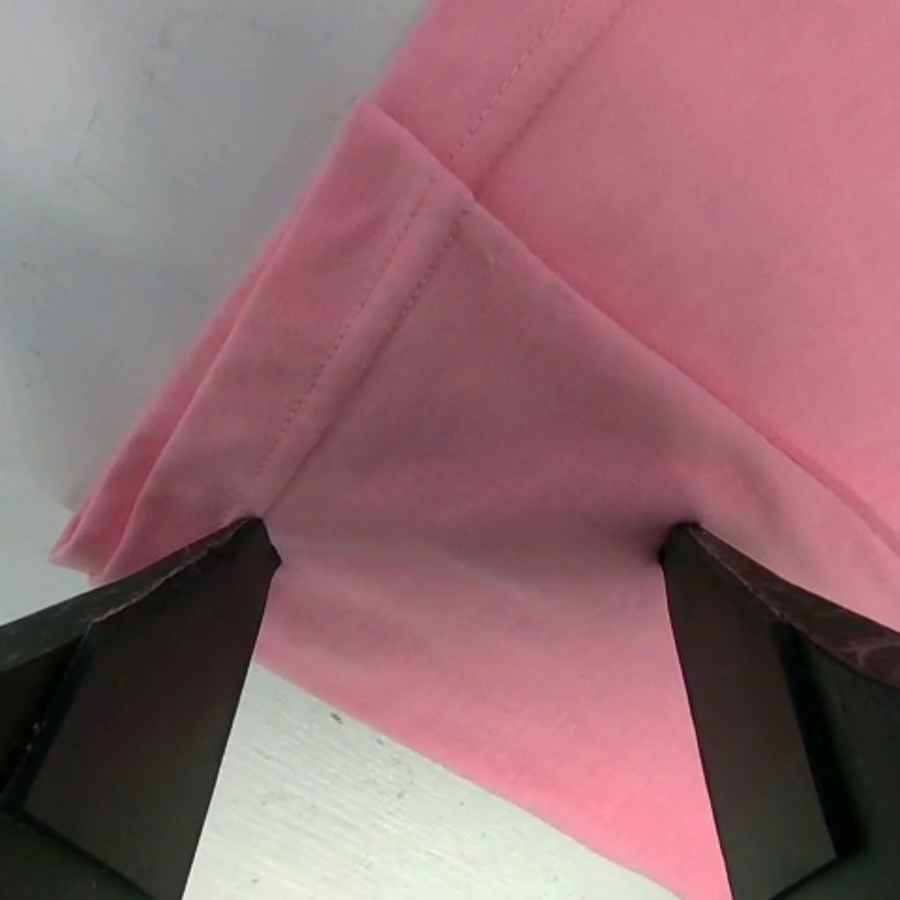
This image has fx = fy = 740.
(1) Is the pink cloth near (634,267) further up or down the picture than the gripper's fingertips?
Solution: In the picture, the pink cloth near (634,267) appears further up.
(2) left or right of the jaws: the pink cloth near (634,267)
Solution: Easy: right.
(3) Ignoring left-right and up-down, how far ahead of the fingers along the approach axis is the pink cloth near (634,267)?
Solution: 24 millimetres more.
